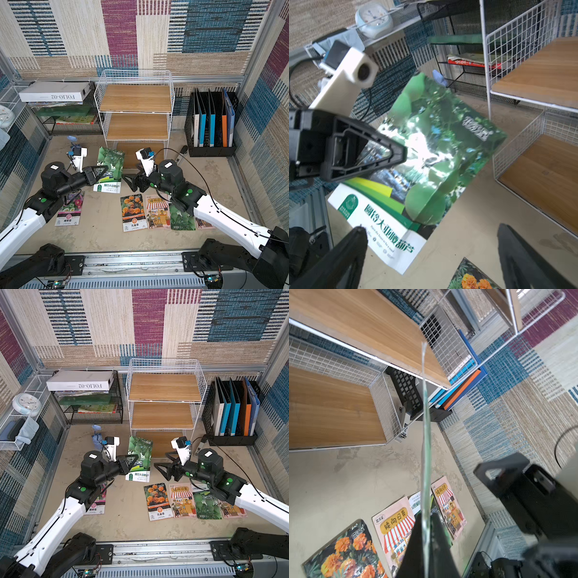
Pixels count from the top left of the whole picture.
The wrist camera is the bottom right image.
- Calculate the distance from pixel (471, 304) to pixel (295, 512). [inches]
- 29.5 inches
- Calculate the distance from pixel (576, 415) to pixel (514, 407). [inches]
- 8.0 inches
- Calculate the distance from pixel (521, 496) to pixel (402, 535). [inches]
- 11.6 inches
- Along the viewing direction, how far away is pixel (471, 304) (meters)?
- 0.586 meters
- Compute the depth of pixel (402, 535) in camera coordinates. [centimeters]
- 38.6 centimeters
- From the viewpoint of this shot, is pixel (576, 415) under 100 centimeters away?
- yes
